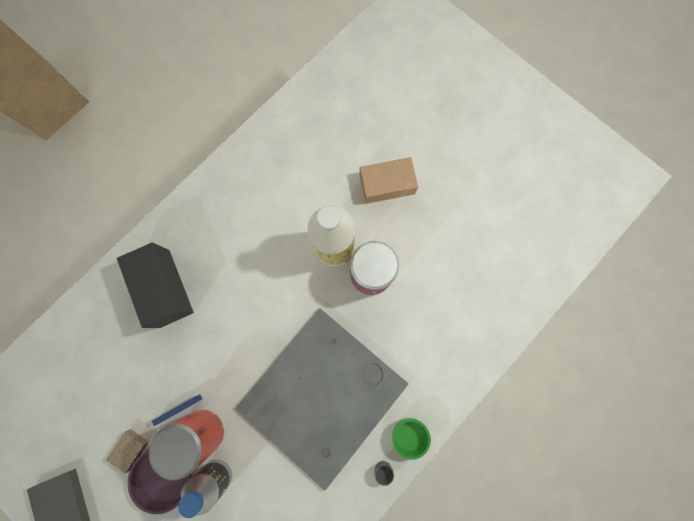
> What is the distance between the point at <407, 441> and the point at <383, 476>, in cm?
6.6
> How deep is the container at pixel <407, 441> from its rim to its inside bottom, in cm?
2.3
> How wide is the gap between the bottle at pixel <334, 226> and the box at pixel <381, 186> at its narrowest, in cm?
6.3
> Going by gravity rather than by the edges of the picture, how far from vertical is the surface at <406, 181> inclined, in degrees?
90
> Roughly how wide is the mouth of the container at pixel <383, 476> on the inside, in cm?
2.8
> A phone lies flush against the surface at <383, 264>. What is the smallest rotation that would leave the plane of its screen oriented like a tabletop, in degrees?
0
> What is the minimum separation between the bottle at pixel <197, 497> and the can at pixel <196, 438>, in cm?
1.0
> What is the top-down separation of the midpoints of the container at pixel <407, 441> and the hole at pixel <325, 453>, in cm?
13.9
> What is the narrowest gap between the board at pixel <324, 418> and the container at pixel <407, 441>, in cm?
2.3
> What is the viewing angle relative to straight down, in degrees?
10
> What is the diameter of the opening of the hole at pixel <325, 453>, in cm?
1.5
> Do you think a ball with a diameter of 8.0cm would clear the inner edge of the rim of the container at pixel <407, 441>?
no
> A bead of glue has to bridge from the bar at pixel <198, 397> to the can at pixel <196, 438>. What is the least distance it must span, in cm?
1.1
